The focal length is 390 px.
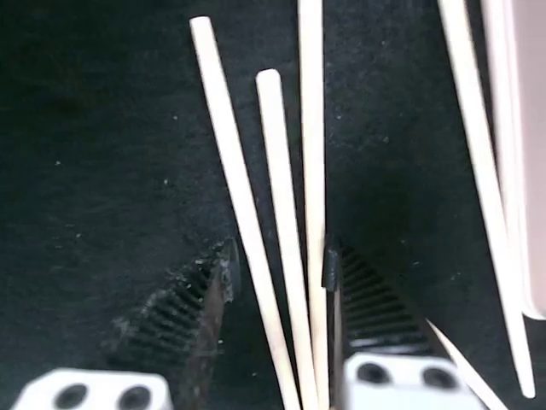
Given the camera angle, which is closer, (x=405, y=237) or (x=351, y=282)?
(x=351, y=282)

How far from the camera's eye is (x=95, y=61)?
102 mm

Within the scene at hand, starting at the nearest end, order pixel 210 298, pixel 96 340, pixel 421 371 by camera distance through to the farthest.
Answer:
pixel 421 371 → pixel 210 298 → pixel 96 340

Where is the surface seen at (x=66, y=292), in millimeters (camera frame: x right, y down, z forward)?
(-63, 29, 121)

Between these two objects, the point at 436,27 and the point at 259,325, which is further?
the point at 259,325

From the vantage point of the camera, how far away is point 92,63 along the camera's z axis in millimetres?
102

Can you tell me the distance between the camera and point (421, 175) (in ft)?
0.41

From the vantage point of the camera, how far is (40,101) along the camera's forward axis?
103 millimetres

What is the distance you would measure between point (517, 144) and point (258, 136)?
0.08 metres

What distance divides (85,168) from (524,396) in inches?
7.66

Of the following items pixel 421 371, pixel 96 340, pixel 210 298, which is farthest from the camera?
pixel 96 340

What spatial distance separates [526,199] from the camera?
12.7 centimetres

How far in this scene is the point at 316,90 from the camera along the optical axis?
0.361 feet

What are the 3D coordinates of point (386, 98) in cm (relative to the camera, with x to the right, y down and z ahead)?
(3.5, -3.0, 11.4)

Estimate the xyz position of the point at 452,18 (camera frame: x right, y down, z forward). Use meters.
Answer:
(0.051, -0.050, 0.107)

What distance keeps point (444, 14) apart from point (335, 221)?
6.6cm

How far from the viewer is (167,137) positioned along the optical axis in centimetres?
11.0

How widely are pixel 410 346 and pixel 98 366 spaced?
6.6 centimetres

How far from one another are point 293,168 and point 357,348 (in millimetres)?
55

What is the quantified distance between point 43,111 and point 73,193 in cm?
2.4

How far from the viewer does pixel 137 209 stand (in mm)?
116

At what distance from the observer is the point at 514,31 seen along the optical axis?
10.7cm

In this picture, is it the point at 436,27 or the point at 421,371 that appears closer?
the point at 421,371
